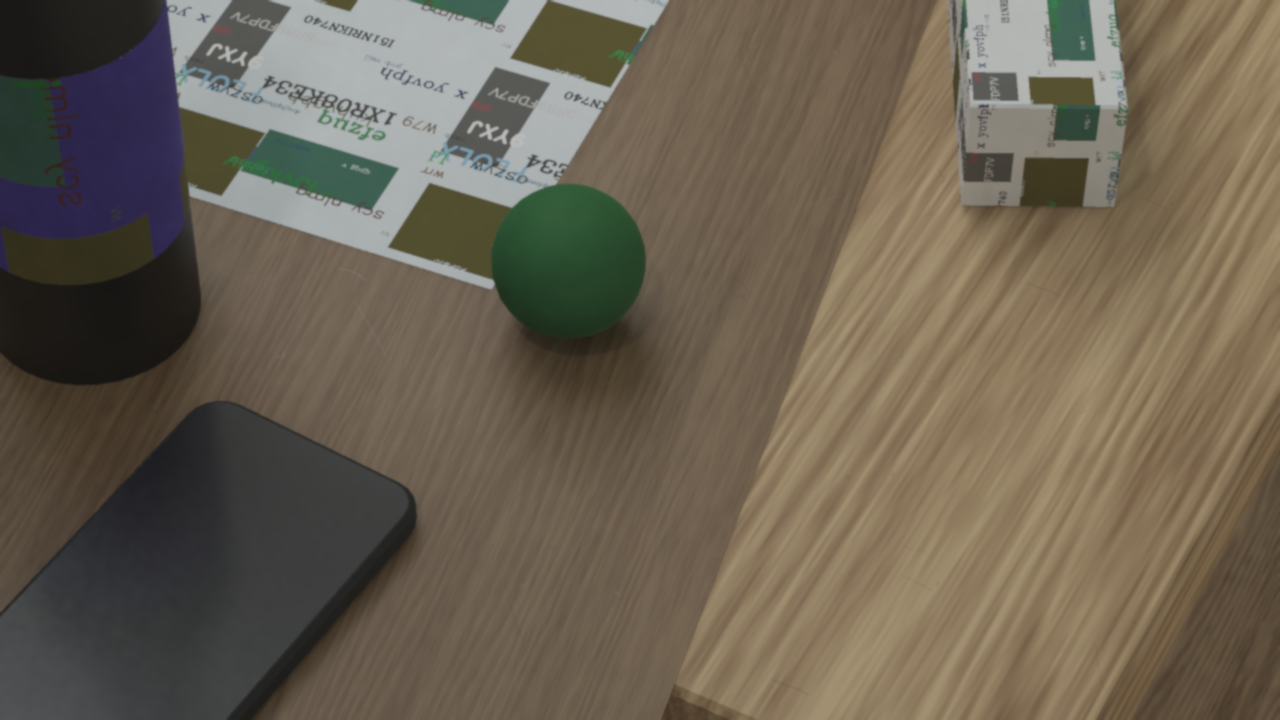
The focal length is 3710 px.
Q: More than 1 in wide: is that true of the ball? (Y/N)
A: Y.
